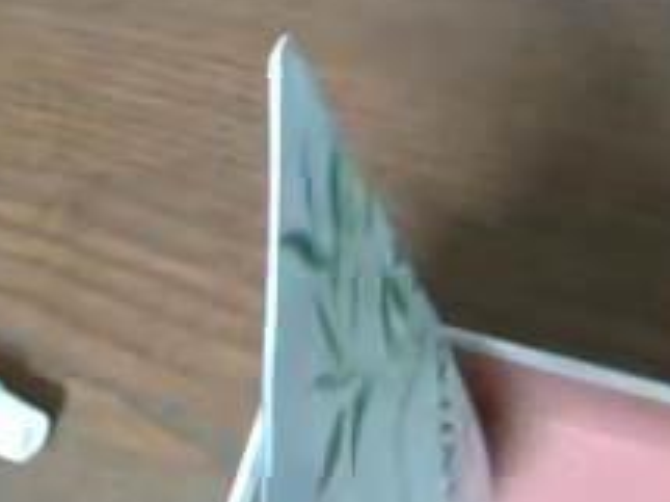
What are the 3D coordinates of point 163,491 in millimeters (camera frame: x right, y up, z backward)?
(-52, -73, -307)

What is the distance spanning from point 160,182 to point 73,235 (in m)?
0.034

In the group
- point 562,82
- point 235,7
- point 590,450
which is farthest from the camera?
point 235,7

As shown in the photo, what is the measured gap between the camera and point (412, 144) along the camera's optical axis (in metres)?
0.326

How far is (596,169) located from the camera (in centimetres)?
31.7

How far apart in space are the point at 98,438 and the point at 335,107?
13.0cm

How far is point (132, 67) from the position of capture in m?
0.346

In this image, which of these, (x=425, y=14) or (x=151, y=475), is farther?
(x=425, y=14)

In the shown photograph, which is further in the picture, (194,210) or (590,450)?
(194,210)

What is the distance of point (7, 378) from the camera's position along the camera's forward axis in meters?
0.322

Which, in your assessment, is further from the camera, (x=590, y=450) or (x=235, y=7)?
(x=235, y=7)

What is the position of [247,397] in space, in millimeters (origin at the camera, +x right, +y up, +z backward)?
(-27, -45, -310)

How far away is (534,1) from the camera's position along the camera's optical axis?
0.334 meters

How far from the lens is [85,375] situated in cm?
31.9

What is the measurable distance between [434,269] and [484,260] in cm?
1.6

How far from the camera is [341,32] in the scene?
33.9cm

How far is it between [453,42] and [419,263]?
2.99 inches

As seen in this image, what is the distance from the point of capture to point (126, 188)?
1.096 ft

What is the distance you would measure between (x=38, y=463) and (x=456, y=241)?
0.147m

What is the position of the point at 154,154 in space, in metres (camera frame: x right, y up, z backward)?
(-0.061, 0.032, -0.336)

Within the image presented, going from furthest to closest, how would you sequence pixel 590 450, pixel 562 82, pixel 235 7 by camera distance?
pixel 235 7 > pixel 562 82 > pixel 590 450

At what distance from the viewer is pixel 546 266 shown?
0.311 meters

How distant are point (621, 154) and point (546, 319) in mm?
58
